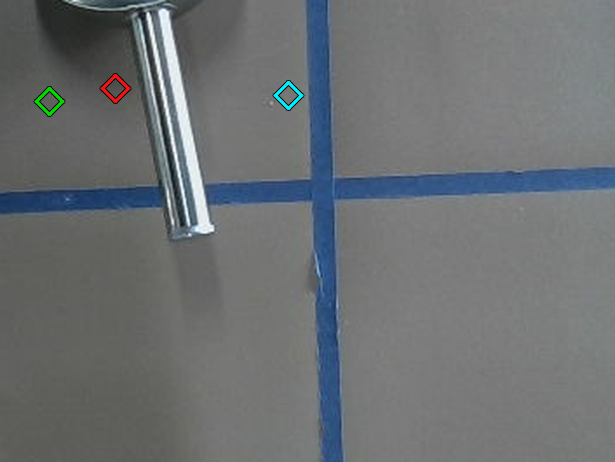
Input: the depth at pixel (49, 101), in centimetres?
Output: 36
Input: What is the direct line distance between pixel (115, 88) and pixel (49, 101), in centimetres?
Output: 3
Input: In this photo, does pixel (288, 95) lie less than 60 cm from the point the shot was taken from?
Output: yes
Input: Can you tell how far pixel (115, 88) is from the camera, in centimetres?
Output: 37
